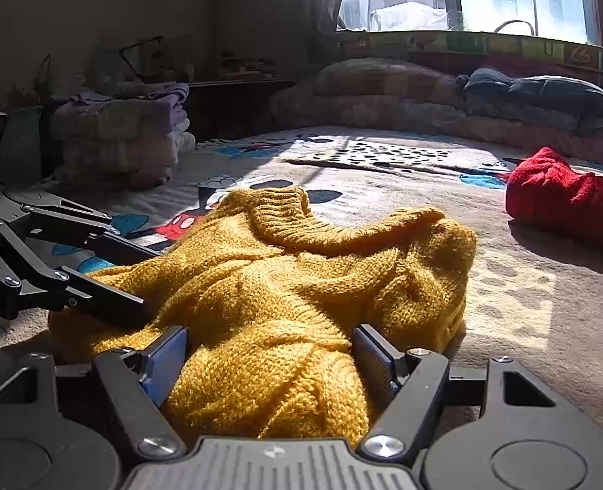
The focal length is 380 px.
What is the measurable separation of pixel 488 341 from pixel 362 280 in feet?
0.334

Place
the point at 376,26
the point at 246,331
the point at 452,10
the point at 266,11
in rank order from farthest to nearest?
1. the point at 266,11
2. the point at 376,26
3. the point at 452,10
4. the point at 246,331

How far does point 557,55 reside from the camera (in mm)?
1149

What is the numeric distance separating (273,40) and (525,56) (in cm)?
128.4

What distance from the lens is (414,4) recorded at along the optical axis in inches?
59.52

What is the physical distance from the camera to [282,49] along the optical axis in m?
1.863

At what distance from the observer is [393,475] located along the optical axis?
48 mm

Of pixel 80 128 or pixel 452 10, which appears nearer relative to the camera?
pixel 80 128

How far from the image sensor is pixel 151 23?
173.1 cm

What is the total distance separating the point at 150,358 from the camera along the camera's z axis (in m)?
0.103

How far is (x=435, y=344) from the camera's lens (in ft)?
0.532

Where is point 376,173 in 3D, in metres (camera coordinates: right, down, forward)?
(0.122, -0.115, 0.608)

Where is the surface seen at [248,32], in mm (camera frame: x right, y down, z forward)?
(-283, -1208, 1936)

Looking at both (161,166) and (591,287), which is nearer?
(591,287)

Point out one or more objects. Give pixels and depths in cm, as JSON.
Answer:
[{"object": "sweater", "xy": [302, 288], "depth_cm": 16.0}]

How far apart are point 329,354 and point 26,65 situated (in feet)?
6.244

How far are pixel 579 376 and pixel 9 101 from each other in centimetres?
170.6

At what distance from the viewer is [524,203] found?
360 millimetres
